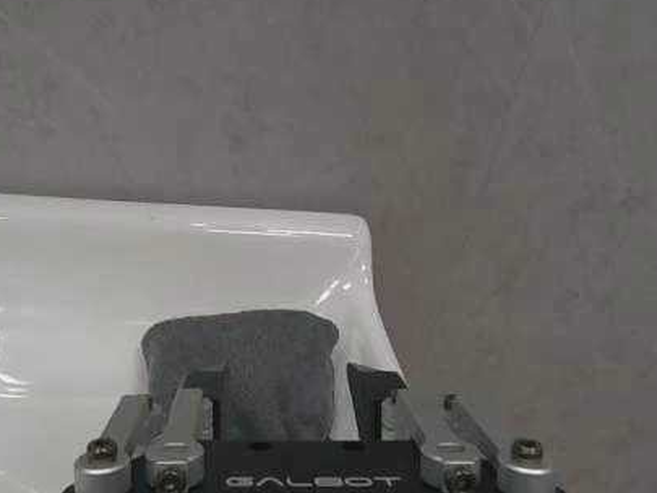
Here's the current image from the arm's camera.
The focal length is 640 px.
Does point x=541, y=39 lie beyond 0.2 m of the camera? yep
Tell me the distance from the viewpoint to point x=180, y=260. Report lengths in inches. About 13.5 in.
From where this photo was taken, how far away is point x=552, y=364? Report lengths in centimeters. About 51.2 cm.
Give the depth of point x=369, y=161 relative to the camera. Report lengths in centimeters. The depth is 37.7 cm.
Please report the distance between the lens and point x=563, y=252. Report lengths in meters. That's 0.451 m.
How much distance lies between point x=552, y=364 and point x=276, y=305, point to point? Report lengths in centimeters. 26.2 cm or so.
